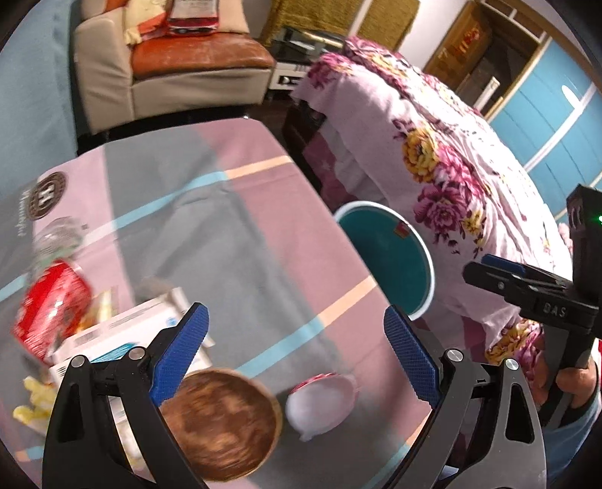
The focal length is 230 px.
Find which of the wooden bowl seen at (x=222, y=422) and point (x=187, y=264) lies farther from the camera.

Point (x=187, y=264)

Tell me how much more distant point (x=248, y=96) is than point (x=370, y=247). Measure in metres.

About 0.444 m

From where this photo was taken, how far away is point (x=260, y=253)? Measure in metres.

About 0.247 m

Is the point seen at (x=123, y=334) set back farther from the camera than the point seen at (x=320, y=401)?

No

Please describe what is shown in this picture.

The picture shows a gripper with blue pads above a table covered with a striped cloth and holding a red can, a brown round dish and other items, with a bed with floral bedding and an armchair in the background.

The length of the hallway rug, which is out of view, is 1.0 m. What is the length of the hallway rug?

The length of the hallway rug is 1.0 m.

